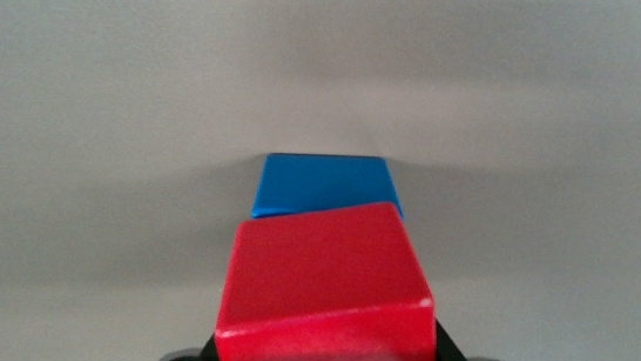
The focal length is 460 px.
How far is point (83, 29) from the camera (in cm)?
16.3
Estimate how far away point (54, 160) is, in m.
0.181
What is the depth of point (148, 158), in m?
0.184
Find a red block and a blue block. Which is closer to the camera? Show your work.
Red block: at (325, 336), depth ≈ 10.8 cm
Blue block: at (299, 184), depth ≈ 17.2 cm
Comparison: 10.8 < 17.2
Closer: red block
